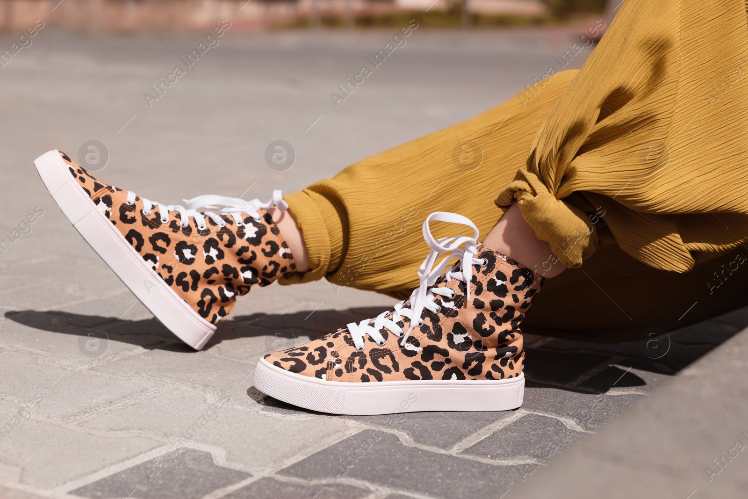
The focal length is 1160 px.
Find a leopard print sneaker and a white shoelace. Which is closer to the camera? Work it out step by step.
Leopard print sneaker: pixel (420, 342), depth ≈ 113.6 cm
White shoelace: pixel (208, 205), depth ≈ 129.6 cm
Depths: 113.6 < 129.6
Closer to the camera: leopard print sneaker
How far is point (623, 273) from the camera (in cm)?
124.4
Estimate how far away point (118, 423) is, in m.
1.07
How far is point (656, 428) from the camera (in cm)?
98.4
